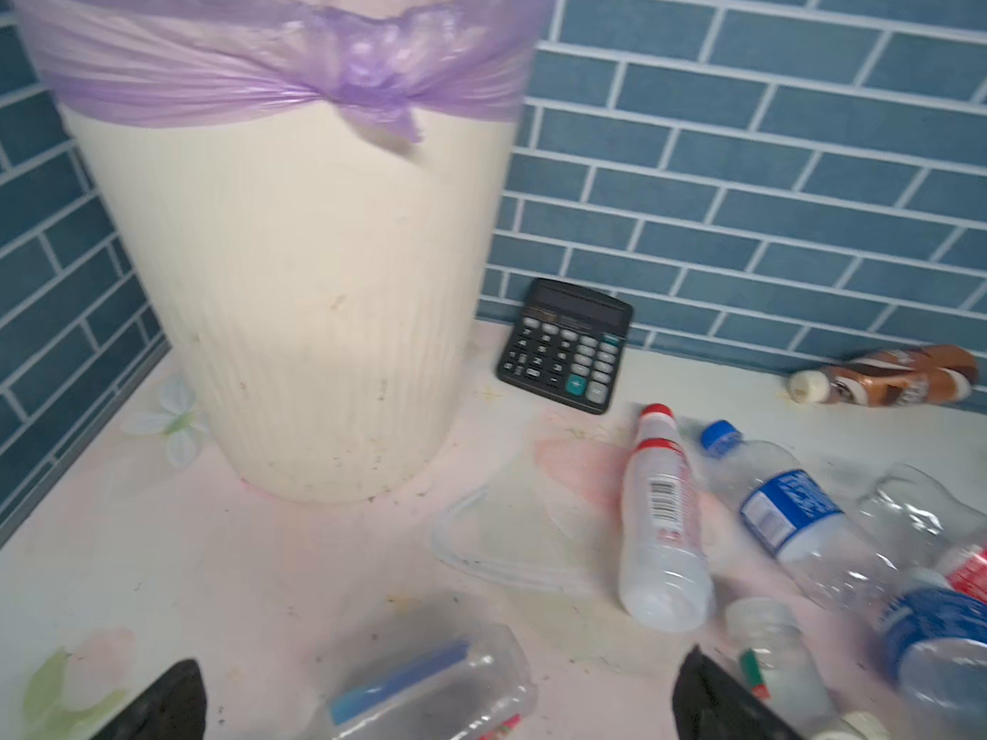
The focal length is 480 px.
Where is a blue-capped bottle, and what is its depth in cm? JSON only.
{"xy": [832, 558], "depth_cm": 33.9}
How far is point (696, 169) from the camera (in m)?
0.462
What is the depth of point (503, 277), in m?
0.580
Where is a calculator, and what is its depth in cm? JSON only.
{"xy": [562, 356], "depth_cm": 50.9}
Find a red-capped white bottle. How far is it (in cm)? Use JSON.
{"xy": [665, 587], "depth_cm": 30.7}
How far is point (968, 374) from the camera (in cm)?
49.1
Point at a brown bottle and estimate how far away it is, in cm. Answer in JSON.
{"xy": [926, 374], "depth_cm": 48.9}
